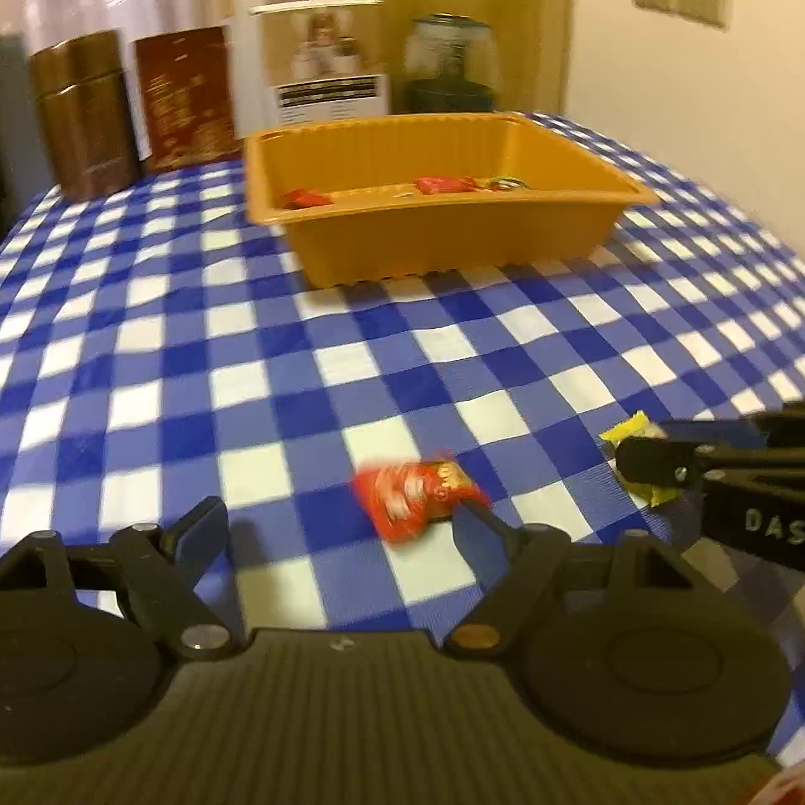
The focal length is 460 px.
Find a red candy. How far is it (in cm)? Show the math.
Position in the image: (412, 495)
Opposite edges: (366, 513), (461, 468)
Apparent size = sqrt((461 - 366)^2 + (513 - 468)^2) = 105 px
Real size: about 3.9 cm
Distance from the camera = focal length * real size / apparent size = 460 * 3.9 / 105 = 17.1 cm
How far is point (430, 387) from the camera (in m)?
0.22
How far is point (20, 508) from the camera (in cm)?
17.3
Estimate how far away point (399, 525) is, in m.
0.16
